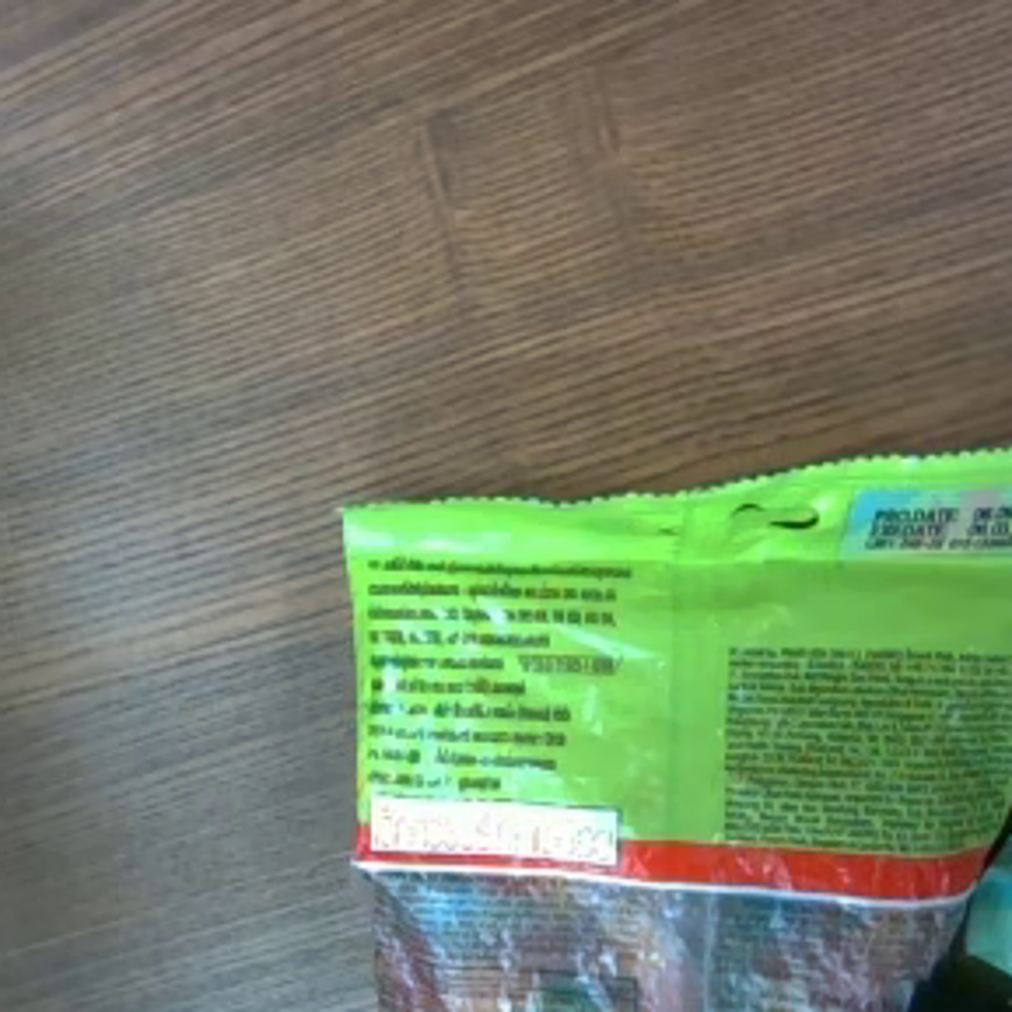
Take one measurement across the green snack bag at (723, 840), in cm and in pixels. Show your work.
Physical size ≈ 12.3 cm
Edge pixels: (358, 845), (992, 838)
Apparent size = √((992 − 358)² + (845 − 838)²) = 634 px
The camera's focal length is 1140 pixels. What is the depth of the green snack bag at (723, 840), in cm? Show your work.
Distance from the camera = focal length × physical size ÷ apparent size = 1140 × 12.3 ÷ 634 = 22.1 cm
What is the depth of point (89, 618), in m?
0.263
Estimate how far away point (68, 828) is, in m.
0.270
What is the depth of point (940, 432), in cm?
23.4
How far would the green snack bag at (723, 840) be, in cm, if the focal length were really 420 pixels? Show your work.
Distance from the camera = focal length × physical size ÷ apparent size = 420 × 12.3 ÷ 634 = 8.1 cm
